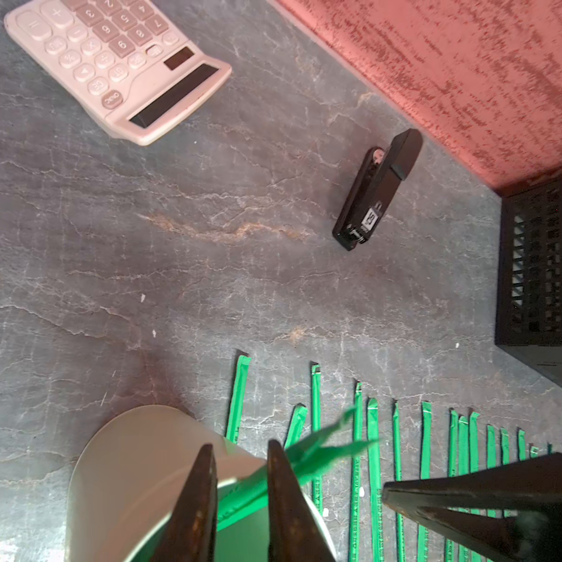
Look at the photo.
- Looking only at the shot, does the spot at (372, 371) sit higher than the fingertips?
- Yes.
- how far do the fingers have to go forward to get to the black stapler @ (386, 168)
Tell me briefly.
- The along-axis distance from the fingertips to the black stapler @ (386, 168) works out to 0.310 meters.
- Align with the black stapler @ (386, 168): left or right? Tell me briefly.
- Horizontally, the black stapler @ (386, 168) is offset from the gripper to the right.
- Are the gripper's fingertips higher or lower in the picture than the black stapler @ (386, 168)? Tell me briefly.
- The gripper's fingertips are lower in the picture.
